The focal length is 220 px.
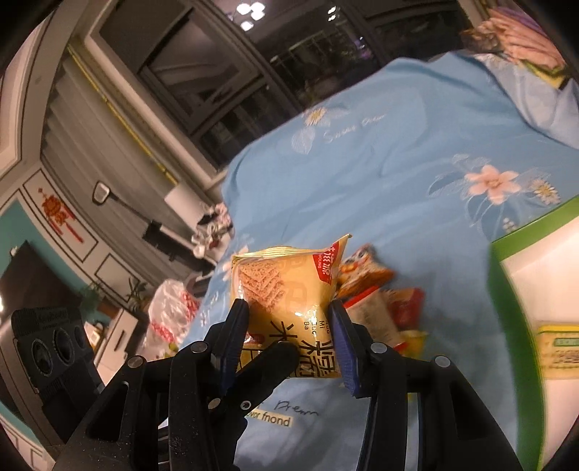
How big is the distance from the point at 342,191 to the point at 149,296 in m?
2.381

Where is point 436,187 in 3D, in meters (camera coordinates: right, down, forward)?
(0.272, -0.110, 0.332)

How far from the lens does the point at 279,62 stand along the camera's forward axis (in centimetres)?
90.5

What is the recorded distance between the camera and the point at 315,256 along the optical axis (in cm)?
12.3

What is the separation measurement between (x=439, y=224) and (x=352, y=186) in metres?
0.252

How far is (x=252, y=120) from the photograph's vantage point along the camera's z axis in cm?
115.8

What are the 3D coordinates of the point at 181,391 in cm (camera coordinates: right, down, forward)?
(-3.4, 4.6, 5.4)

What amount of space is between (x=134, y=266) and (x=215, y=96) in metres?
1.983

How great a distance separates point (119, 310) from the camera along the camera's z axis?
1651mm

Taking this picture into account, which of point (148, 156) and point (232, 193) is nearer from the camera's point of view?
point (232, 193)

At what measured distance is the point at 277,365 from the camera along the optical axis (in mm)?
96

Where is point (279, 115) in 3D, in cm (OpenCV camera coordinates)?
(-4.7, -75.4, 111.9)

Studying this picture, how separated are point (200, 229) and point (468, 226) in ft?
2.626

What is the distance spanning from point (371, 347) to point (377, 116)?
0.560 meters

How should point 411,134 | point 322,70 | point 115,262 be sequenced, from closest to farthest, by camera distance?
1. point 411,134
2. point 322,70
3. point 115,262

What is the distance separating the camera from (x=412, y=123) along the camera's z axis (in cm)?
41.5

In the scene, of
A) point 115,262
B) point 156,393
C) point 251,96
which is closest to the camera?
point 156,393

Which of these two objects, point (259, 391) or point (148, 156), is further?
point (148, 156)

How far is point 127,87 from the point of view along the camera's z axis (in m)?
0.884

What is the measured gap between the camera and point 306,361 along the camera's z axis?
4.28 inches

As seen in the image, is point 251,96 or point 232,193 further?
point 251,96

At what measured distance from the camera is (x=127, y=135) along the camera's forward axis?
1.020 m

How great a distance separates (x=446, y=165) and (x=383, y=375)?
1.496ft
